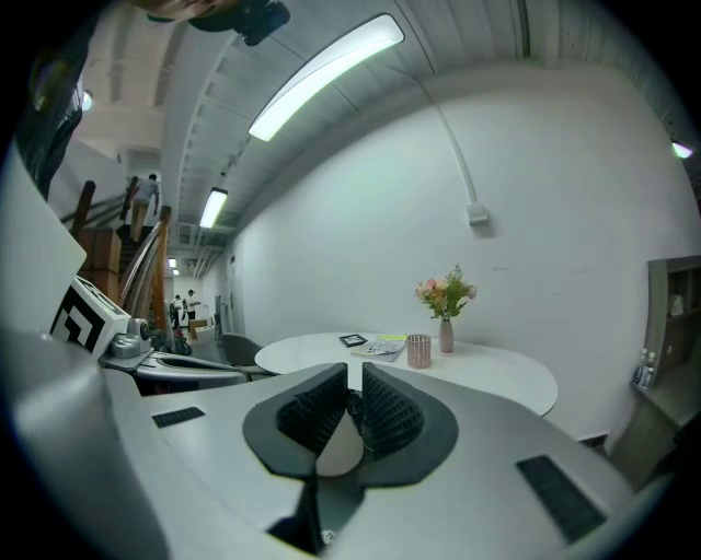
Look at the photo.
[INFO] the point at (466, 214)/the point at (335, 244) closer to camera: The point at (466, 214).
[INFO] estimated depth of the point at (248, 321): 2.38 m.
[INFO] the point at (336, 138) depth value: 1.27 m.
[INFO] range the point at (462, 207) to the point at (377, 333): 0.88 m.
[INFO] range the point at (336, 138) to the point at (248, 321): 2.74 m.
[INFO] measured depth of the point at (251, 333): 2.30 m.
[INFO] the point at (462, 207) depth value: 0.72 m.
